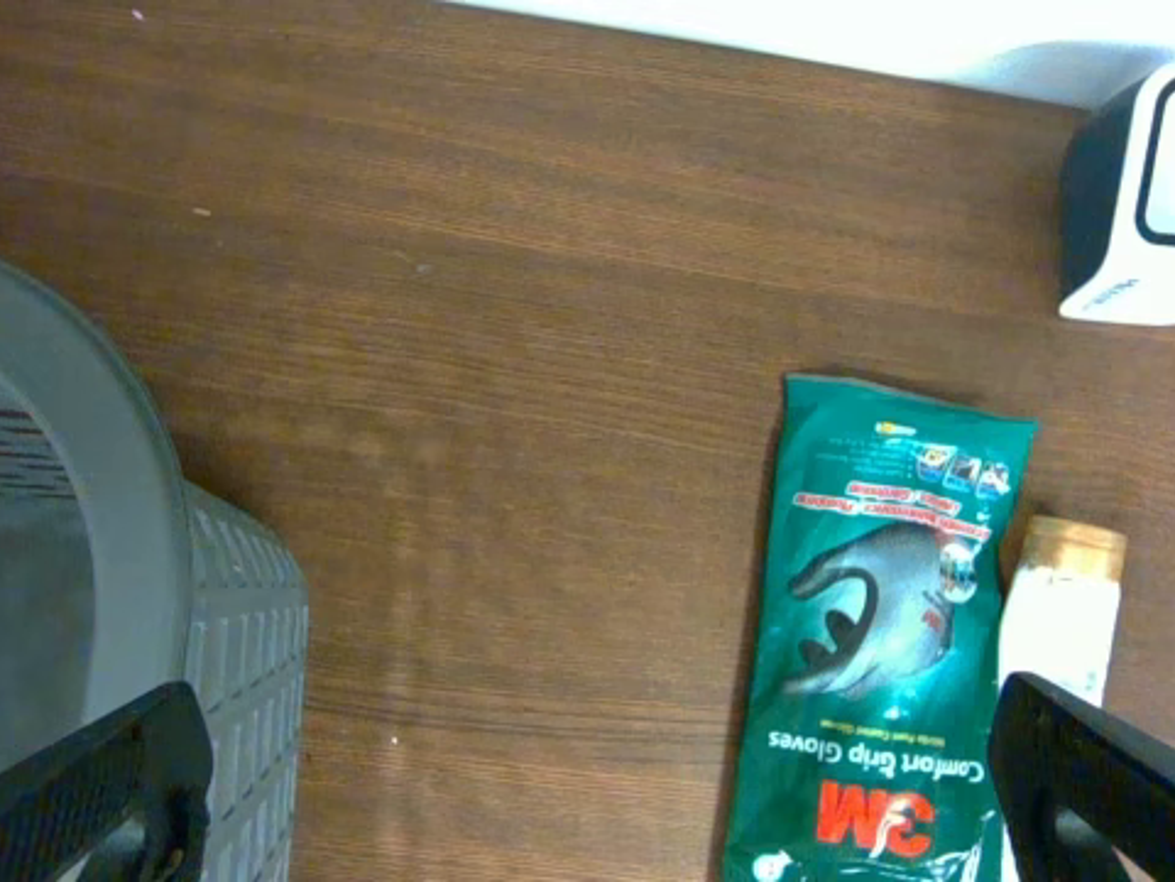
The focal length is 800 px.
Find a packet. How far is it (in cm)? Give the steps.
Position in the image: (865, 804)
Edge pixels: (759, 627), (996, 647)
Size in the image = √((996 - 759)² + (647 - 627)²) = 238 px
True size ≈ 12.7 cm
Distance = focal length × true size / size in the image = 800 × 12.7 / 238 = 42.7 cm
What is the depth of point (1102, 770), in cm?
7.6
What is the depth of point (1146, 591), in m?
0.46
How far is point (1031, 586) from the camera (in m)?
0.42
